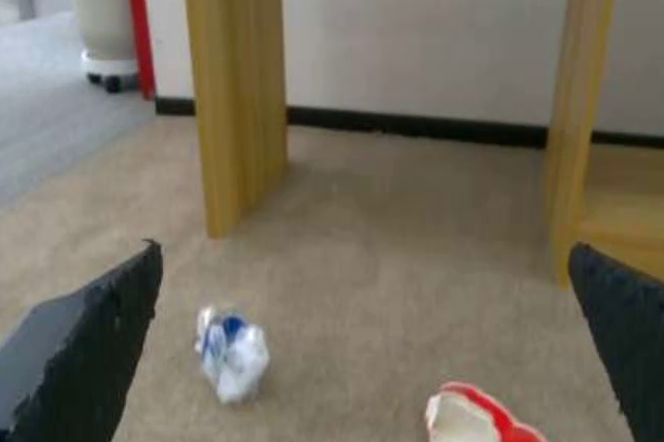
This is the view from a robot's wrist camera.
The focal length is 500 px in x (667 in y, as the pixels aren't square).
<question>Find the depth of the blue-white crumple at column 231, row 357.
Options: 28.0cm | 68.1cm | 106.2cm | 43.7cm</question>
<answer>68.1cm</answer>
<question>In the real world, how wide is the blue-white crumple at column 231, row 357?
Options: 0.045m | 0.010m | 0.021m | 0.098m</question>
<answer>0.098m</answer>
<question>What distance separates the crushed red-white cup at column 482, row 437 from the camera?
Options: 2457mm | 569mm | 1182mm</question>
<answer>569mm</answer>
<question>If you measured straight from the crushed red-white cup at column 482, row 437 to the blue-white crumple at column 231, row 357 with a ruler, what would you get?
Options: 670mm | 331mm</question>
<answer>331mm</answer>
